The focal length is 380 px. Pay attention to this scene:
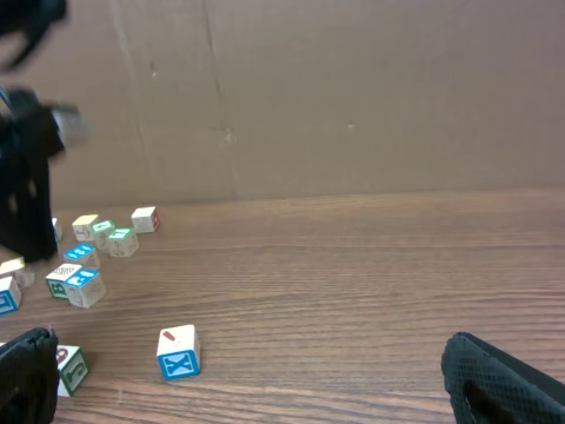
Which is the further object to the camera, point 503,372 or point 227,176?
point 227,176

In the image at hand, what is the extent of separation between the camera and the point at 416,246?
469 mm

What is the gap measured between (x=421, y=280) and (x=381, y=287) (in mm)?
43

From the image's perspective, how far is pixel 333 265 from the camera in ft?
1.474

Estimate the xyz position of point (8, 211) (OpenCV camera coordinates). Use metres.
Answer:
(-0.189, 0.000, 0.251)

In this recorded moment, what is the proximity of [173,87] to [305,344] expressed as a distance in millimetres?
435

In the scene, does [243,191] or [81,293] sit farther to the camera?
[243,191]

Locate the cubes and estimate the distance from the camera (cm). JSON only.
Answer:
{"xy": [179, 353], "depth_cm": 31.0}

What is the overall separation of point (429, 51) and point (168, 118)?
39.5cm

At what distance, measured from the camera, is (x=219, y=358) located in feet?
1.106

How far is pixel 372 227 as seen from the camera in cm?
52.2

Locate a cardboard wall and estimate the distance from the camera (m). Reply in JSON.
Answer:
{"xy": [360, 95], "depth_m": 0.561}

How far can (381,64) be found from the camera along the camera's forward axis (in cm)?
53.9

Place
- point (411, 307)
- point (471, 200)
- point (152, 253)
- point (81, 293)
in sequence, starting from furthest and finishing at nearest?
point (471, 200) → point (152, 253) → point (81, 293) → point (411, 307)

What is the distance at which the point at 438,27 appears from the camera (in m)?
0.514

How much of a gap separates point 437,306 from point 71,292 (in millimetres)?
388

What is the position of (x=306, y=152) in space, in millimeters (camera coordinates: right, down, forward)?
(37, -94, 605)

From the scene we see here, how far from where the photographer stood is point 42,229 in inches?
11.02

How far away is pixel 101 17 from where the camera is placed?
54.8 centimetres
